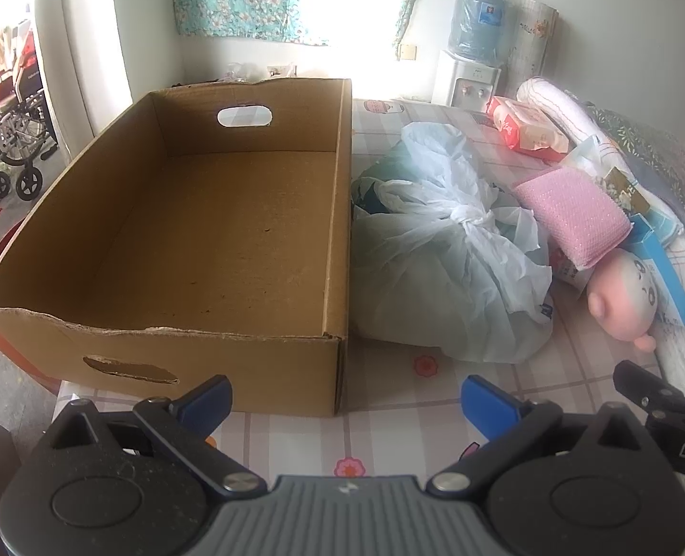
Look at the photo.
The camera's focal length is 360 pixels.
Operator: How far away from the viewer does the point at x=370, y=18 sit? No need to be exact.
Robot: 1.47 meters
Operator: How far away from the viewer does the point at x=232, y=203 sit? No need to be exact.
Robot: 0.40 meters
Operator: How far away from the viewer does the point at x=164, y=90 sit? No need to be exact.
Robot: 0.40 meters
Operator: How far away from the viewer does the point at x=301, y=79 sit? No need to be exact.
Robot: 0.40 meters
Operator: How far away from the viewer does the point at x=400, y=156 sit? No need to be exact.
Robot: 0.32 meters
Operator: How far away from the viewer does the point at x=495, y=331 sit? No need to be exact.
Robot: 0.26 meters
